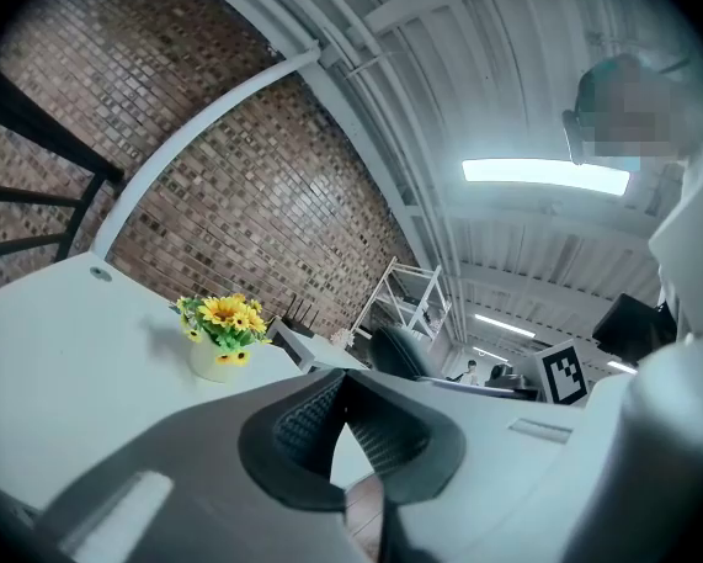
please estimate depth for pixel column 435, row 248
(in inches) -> ~98.3 in
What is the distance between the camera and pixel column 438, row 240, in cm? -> ~230.5 cm
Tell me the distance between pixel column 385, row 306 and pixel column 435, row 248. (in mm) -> ~1130 mm
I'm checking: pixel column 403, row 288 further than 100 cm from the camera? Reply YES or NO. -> YES
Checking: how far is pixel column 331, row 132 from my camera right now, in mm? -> ~1280 mm
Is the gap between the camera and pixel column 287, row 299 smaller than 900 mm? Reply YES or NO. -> NO
